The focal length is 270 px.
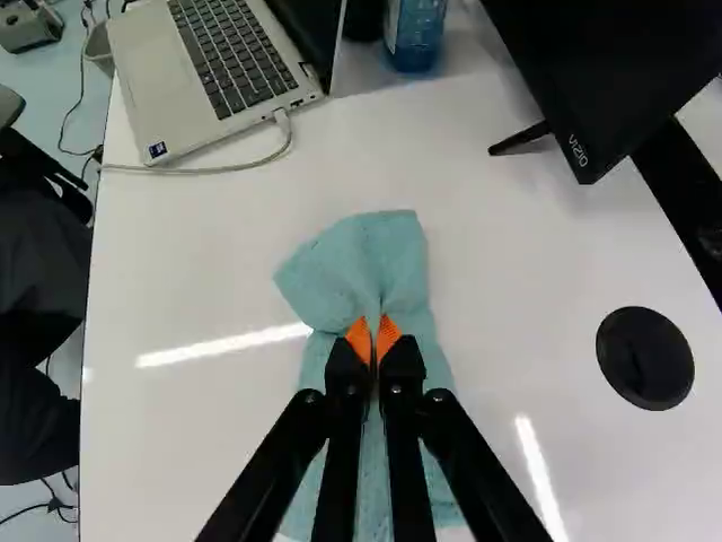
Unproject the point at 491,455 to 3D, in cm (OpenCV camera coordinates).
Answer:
(4.3, 6.3, 9.8)

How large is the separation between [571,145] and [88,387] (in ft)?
1.586

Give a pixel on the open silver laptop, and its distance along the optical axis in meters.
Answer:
[142, 85], 0.329 meters

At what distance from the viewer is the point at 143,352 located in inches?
9.48

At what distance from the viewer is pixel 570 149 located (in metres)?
0.246

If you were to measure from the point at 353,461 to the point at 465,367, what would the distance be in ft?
0.545

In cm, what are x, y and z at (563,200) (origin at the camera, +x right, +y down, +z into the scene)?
(20.4, -8.7, 28.5)

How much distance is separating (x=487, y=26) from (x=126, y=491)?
656mm

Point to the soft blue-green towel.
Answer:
(368,255)

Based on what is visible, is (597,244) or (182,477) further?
(597,244)

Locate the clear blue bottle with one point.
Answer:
[419, 34]

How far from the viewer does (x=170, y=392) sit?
0.758 ft

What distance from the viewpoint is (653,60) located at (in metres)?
0.164

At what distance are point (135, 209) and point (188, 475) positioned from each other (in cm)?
26.6

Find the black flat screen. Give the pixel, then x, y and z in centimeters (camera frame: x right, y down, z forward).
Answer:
(615, 72), at (18.0, -15.4, 19.2)

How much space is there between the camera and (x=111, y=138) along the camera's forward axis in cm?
31.2

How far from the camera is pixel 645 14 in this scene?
0.526 ft

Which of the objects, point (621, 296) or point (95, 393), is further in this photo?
point (621, 296)

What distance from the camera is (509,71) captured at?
1.127 feet

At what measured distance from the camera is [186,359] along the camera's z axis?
23.9 centimetres

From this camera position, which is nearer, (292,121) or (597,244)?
(597,244)

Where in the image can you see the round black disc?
[646, 358]

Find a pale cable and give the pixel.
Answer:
[226, 166]
